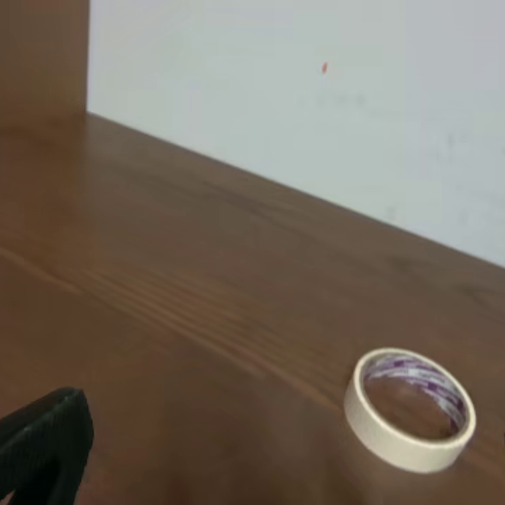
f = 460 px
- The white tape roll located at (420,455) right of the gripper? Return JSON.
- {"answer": true}
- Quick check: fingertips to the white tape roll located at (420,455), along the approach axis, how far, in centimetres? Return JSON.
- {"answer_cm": 13.4}
